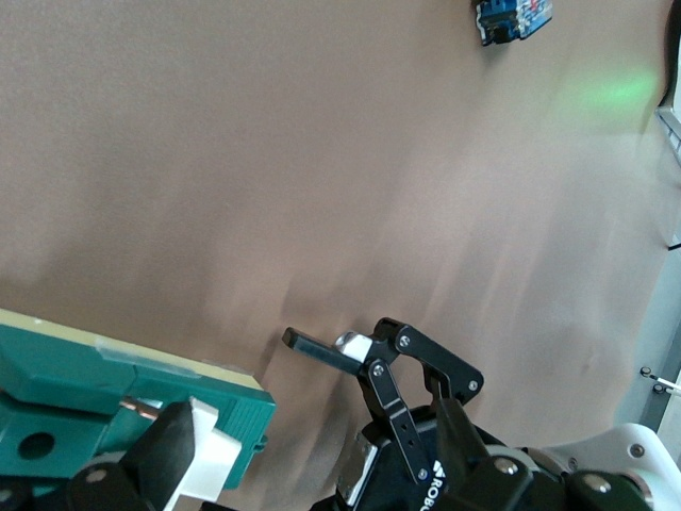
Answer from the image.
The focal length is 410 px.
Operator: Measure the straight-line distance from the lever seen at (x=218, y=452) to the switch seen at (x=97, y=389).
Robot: around 5.5 centimetres
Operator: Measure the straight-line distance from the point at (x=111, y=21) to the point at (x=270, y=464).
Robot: around 22.3 centimetres
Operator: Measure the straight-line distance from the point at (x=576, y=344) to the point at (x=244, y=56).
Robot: around 43.6 centimetres
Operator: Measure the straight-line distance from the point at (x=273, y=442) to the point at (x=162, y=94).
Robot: around 18.4 centimetres
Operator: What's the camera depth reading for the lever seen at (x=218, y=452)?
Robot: around 16.1 centimetres
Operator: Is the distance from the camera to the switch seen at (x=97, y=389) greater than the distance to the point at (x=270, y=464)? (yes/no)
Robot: no
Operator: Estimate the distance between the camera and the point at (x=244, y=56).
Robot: around 17.8 centimetres
